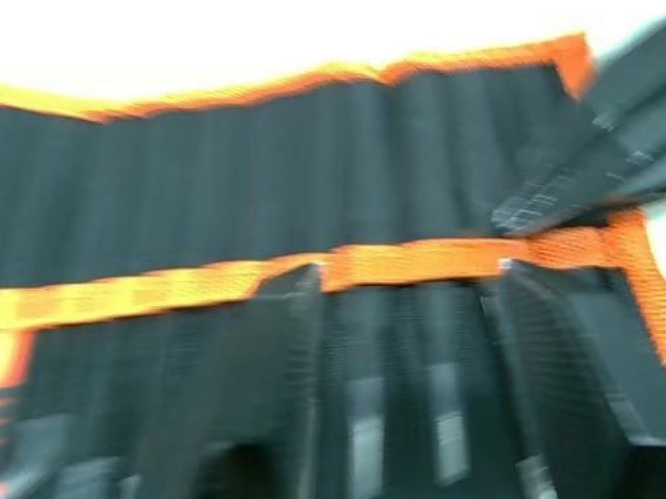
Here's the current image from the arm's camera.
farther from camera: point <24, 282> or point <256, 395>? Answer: The more distant is point <24, 282>.
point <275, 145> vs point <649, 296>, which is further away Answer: Point <275, 145> is further.
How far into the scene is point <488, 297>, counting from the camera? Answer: Approximately 124 mm.
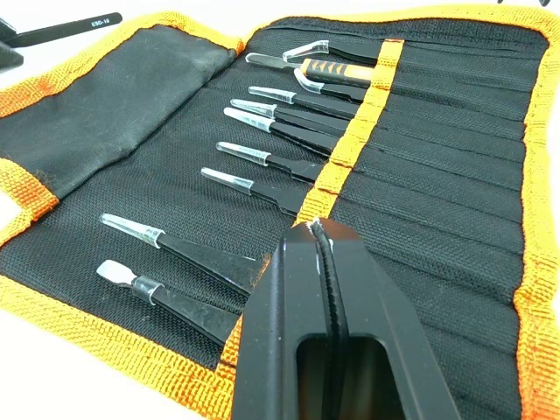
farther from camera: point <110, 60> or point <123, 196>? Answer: The more distant is point <110, 60>.
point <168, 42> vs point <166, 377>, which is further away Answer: Point <168, 42> is further.
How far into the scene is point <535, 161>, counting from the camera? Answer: Approximately 130 mm.
